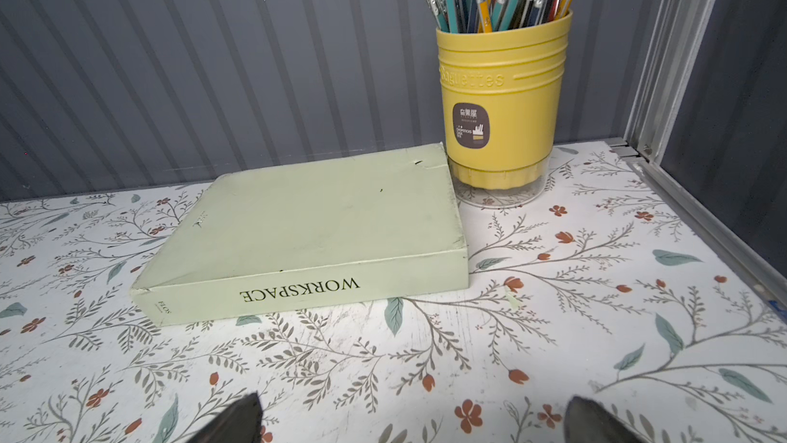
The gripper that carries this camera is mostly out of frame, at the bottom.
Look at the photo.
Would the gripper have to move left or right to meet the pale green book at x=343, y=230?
left
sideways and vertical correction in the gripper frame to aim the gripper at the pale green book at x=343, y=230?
0.067 m to the left, 0.038 m down
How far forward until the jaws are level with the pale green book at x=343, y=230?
about 0.192 m
